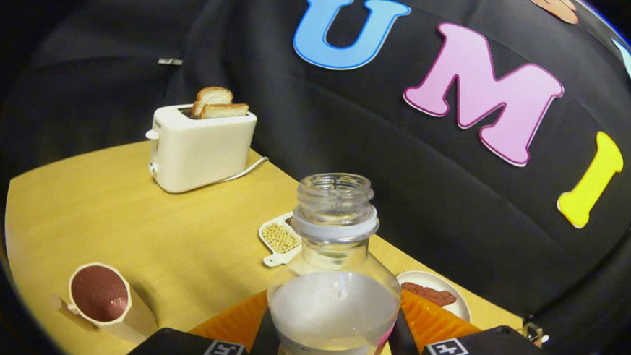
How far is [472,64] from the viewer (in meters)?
0.399

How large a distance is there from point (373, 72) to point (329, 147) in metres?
0.254

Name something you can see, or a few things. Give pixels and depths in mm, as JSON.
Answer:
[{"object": "table", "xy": [173, 241], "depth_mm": 313}]

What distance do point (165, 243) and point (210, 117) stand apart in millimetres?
260

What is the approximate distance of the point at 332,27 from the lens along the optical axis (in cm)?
53.3

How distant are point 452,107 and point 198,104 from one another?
0.536m

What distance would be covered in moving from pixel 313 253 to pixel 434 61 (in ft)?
1.854

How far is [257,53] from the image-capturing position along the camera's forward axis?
0.663 m

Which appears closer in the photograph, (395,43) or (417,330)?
(417,330)

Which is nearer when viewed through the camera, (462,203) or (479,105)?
(479,105)

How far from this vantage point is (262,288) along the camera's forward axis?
0.289 metres

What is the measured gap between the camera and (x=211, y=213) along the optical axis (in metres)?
0.406

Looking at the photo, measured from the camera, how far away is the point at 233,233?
376 mm

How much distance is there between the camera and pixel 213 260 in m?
0.310

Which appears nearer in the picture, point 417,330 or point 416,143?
point 417,330

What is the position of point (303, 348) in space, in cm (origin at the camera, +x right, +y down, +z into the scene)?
(-0.8, 8.8, 8.0)

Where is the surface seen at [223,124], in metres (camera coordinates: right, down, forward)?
(-0.170, -0.113, 0.406)

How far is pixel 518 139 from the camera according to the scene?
15.26 inches
